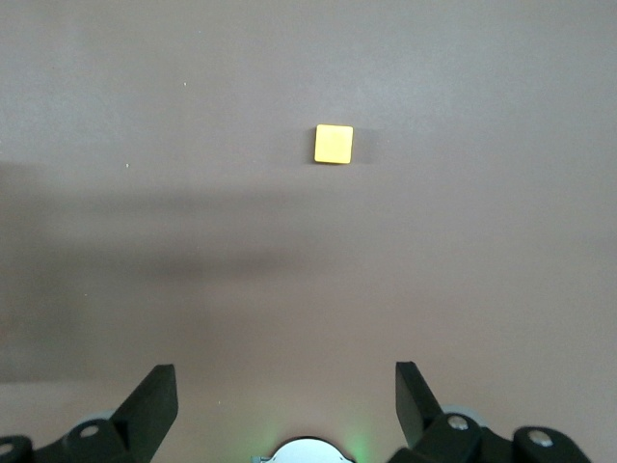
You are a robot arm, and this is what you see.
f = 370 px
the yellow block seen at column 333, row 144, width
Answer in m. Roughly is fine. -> Approximately 0.05 metres.
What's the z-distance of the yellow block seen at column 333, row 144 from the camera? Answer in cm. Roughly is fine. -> 52 centimetres, roughly.
